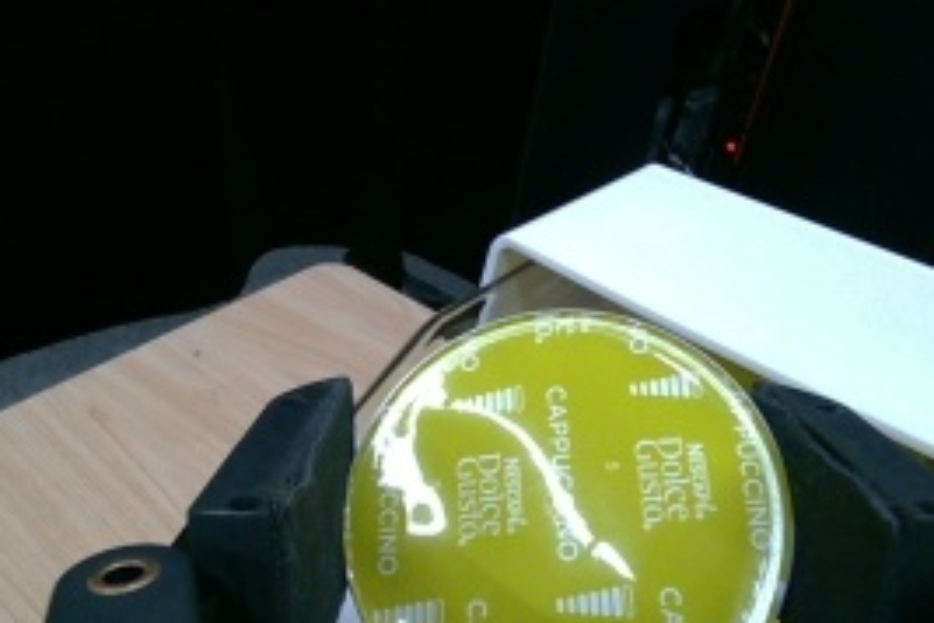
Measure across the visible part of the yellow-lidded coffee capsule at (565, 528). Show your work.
True size ~ 4.5 cm
Edge pixels: (348, 528), (788, 528)
Size in the image = 788 - 348 = 440 px
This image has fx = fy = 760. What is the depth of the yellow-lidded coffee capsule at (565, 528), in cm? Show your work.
Distance = focal length * true size / size in the image = 760 * 4.5 / 440 = 7.8 cm
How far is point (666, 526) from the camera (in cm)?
7.5
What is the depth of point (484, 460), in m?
0.079
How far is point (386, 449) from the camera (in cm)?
8.2
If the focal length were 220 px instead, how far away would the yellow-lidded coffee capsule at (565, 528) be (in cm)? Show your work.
Distance = focal length * true size / size in the image = 220 * 4.5 / 440 = 2.2 cm
